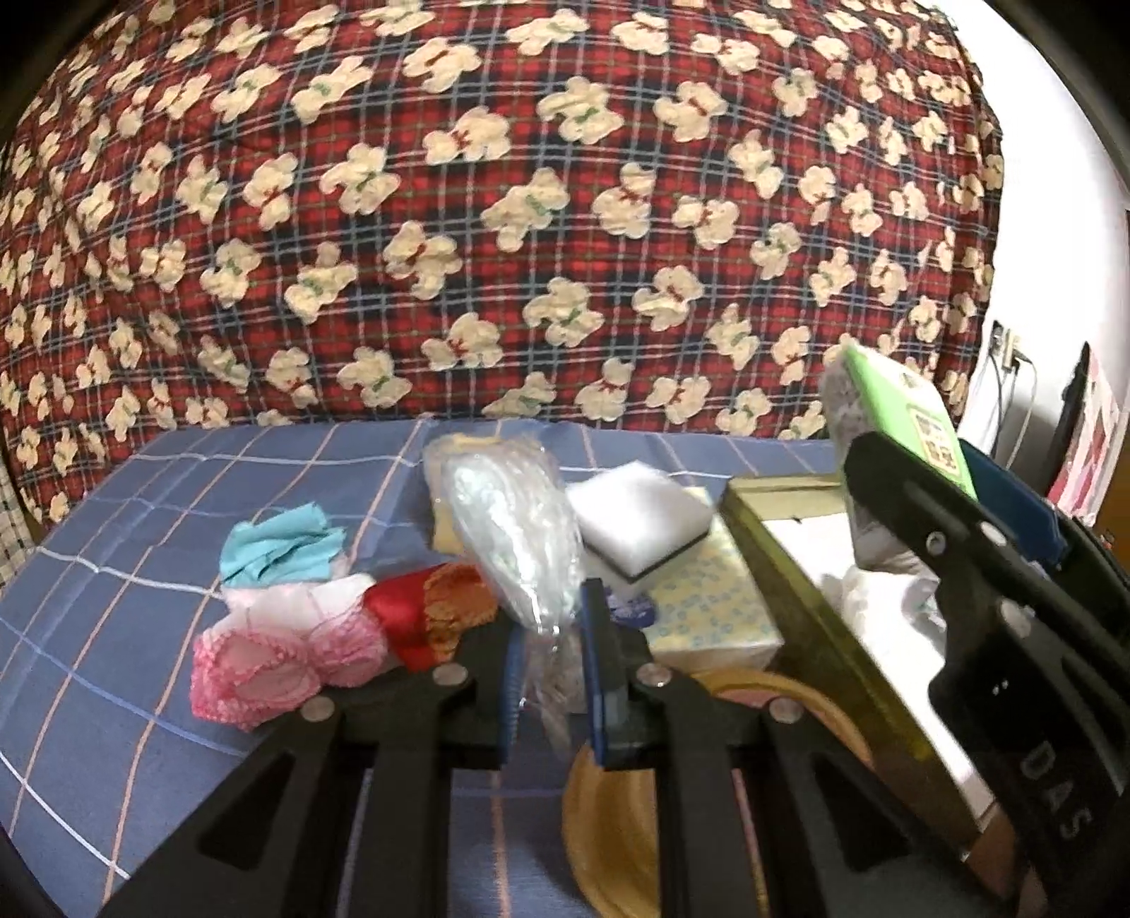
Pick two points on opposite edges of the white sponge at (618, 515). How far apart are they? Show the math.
True size ≈ 5.8 cm
Endpoints: (578, 483), (679, 563)
Size in pixels = √((679 − 578)² + (563 − 483)²) = 129 px
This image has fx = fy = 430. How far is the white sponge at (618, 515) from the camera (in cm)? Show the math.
Distance = focal length × true size ÷ size in pixels = 430 × 5.8 ÷ 129 = 19.3 cm
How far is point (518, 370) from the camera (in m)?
0.423
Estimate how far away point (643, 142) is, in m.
0.302
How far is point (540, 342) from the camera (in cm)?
40.8
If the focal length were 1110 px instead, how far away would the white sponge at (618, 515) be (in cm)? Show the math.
Distance = focal length × true size ÷ size in pixels = 1110 × 5.8 ÷ 129 = 49.9 cm
